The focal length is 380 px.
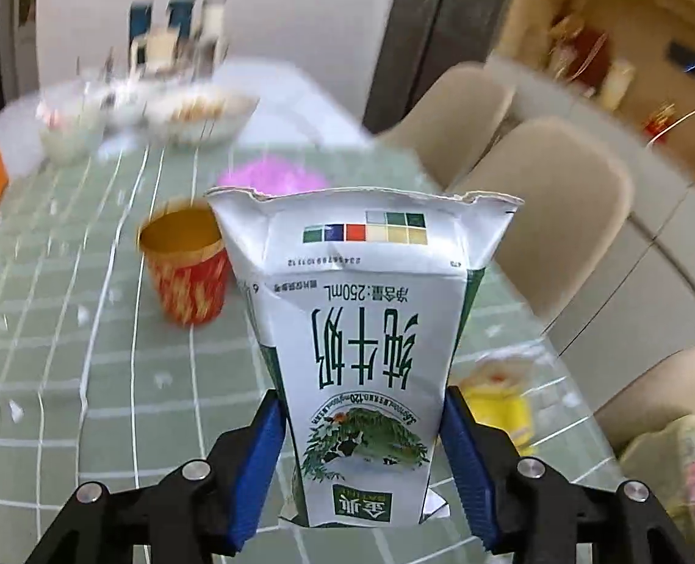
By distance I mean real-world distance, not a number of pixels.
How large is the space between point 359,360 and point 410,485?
0.058 metres

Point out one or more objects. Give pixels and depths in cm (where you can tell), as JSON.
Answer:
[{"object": "yellow wrapper", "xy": [497, 407], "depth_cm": 25.0}, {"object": "trash bag", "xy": [694, 498]}, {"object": "cup", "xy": [187, 267], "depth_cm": 23.3}]

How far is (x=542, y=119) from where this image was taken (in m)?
0.791

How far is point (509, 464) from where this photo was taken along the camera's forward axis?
2.96 inches

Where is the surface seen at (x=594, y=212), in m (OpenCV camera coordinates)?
(0.532, -0.161, 0.677)

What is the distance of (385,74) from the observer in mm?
1742

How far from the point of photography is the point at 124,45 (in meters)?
1.283

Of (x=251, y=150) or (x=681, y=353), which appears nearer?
(x=681, y=353)

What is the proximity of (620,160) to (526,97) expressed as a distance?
0.393 meters

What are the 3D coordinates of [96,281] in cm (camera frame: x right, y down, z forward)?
(-23.6, -0.5, 29.5)

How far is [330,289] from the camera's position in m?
0.093

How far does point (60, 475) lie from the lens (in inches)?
6.80

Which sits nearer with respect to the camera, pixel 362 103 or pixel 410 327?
pixel 410 327

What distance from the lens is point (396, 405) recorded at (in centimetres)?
10.6

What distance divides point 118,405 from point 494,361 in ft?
0.886

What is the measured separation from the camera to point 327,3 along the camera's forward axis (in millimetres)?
1505

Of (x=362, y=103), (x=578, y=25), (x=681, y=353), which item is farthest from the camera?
(x=362, y=103)

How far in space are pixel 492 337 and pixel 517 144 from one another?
27.41 inches
